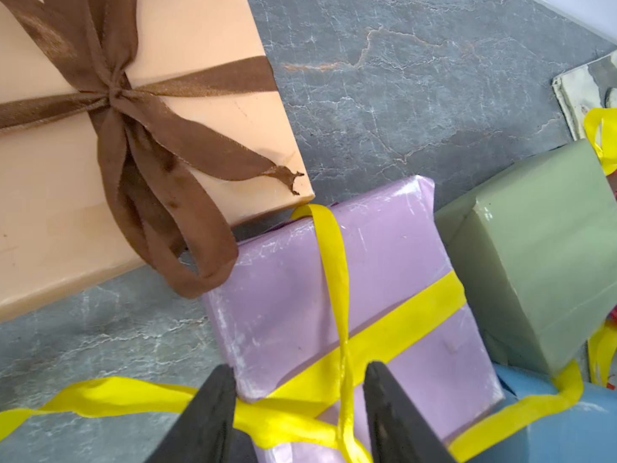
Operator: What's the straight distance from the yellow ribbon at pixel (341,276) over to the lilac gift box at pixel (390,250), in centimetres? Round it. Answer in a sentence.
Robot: The distance of the yellow ribbon at pixel (341,276) from the lilac gift box at pixel (390,250) is about 4 cm.
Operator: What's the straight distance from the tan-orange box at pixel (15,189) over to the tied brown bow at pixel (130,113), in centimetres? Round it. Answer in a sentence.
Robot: The distance of the tan-orange box at pixel (15,189) from the tied brown bow at pixel (130,113) is about 5 cm.
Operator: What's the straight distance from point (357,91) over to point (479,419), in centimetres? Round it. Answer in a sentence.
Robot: The distance of point (357,91) from point (479,419) is about 24 cm.
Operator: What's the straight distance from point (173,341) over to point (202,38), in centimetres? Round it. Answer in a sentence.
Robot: The distance of point (173,341) from point (202,38) is about 17 cm.
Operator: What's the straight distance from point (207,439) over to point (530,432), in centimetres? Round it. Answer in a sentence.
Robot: The distance of point (207,439) from point (530,432) is about 20 cm.
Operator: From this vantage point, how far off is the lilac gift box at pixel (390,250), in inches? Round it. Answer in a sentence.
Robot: The range from the camera to the lilac gift box at pixel (390,250) is 6 in.
